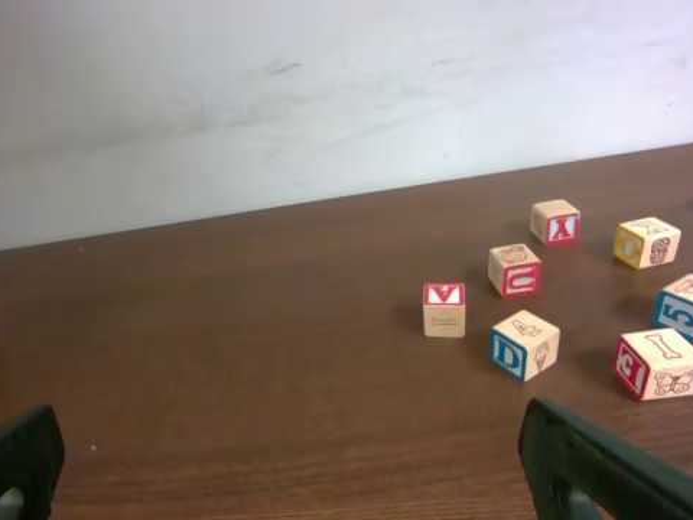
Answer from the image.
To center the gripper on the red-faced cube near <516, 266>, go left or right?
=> Confirmed: right.
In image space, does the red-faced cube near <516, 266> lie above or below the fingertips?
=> In the camera image, the red-faced cube near <516, 266> is above the fingertips.
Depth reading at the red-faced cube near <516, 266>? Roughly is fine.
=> 37 centimeters, roughly.
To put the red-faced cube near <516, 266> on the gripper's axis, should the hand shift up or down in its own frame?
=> Shift down.
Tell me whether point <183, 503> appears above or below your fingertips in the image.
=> In the image, point <183, 503> is below the fingertips.
